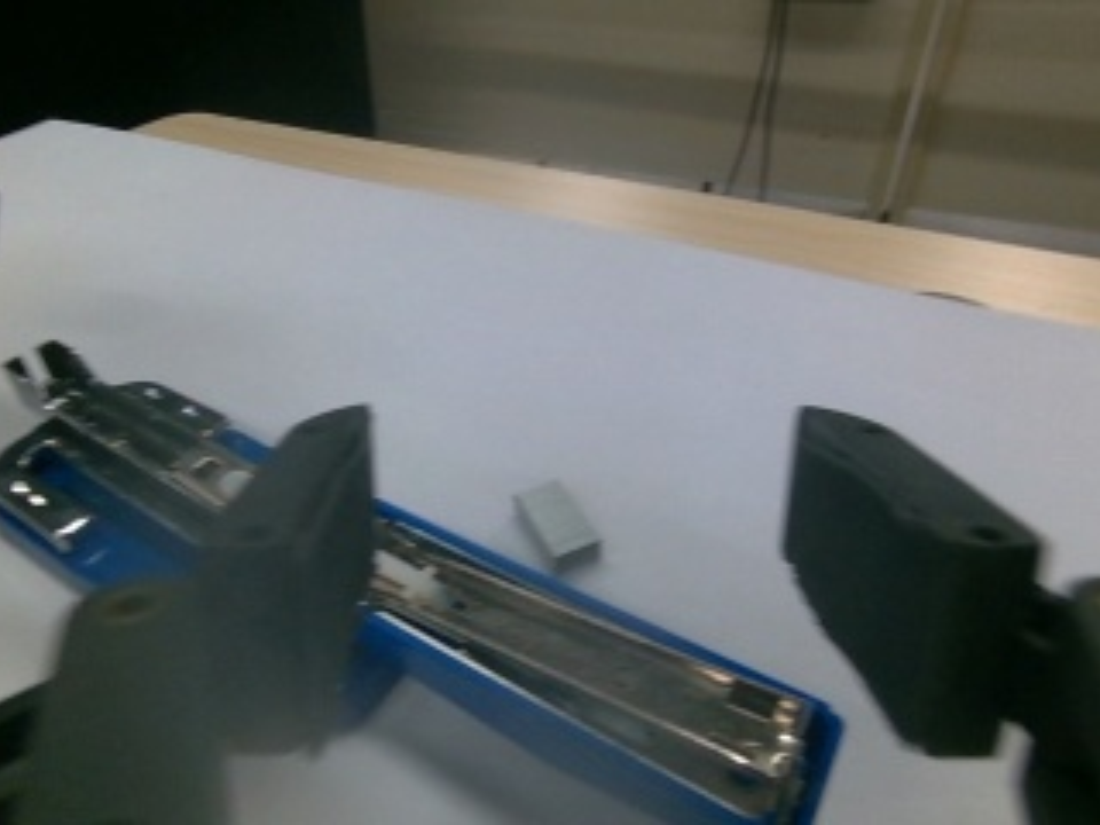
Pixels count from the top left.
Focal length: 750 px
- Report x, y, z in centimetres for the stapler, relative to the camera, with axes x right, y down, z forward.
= (0.8, 3.7, 12.6)
